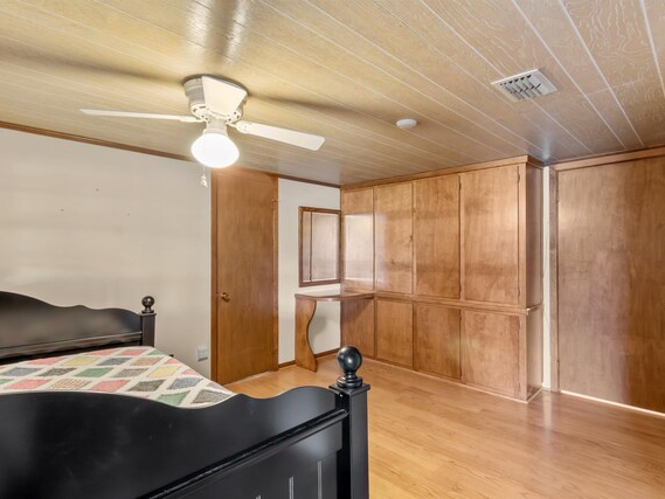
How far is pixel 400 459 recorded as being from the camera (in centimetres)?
241

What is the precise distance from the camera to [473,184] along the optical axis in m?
3.60

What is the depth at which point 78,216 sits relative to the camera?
281 centimetres

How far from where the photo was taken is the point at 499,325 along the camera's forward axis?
3411 millimetres

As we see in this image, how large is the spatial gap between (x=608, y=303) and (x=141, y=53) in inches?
152

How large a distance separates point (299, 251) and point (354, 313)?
3.63 feet

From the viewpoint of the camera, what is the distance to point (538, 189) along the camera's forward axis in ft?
11.6

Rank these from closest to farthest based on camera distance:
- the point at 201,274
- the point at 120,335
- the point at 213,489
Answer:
the point at 213,489 → the point at 120,335 → the point at 201,274

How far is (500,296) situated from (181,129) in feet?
9.91

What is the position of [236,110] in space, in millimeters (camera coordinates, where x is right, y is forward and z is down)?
(-492, 1901, -716)

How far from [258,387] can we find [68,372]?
192 centimetres

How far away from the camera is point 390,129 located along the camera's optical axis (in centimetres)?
250

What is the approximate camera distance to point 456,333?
3726 mm

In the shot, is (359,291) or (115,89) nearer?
(115,89)

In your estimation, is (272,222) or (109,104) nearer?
(109,104)

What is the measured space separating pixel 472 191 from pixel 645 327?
6.01 ft

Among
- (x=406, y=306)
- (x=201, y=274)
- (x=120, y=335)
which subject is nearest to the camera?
(x=120, y=335)

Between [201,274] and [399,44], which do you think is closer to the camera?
[399,44]

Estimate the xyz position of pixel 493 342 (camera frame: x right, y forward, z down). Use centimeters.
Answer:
(152, 345, 88)

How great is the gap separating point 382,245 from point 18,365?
11.2ft

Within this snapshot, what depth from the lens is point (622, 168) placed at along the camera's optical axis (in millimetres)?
3145

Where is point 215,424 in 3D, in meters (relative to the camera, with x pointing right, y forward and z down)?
(-0.30, 0.93, 0.44)

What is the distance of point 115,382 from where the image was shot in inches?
71.9
